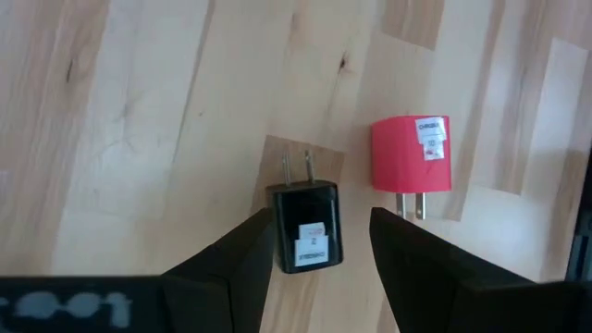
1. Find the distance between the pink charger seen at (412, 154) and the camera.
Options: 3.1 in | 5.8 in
5.8 in
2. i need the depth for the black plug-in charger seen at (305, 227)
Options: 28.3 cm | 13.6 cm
13.6 cm
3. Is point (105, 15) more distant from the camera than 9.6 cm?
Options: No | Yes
Yes
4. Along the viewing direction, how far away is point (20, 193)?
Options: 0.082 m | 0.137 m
0.137 m
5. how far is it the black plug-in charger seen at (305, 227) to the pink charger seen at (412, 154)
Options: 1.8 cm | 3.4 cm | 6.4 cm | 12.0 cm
6.4 cm
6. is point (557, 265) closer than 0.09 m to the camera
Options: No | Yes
No
